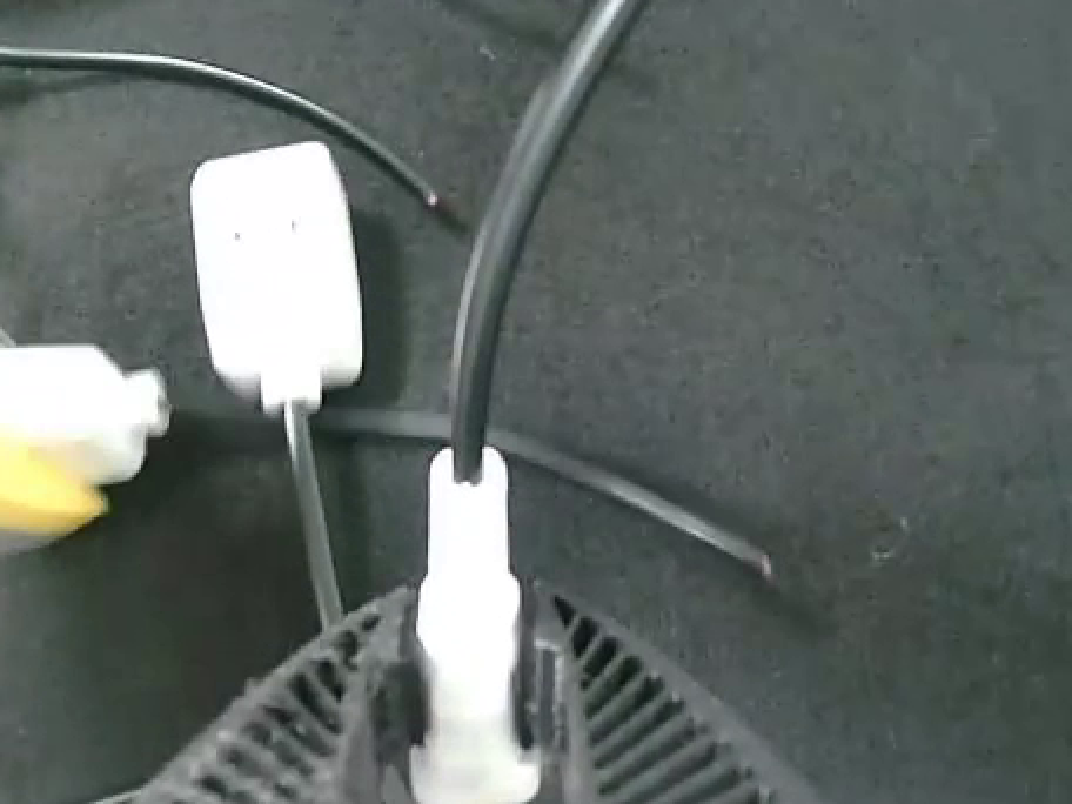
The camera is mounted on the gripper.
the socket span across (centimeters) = 3.2
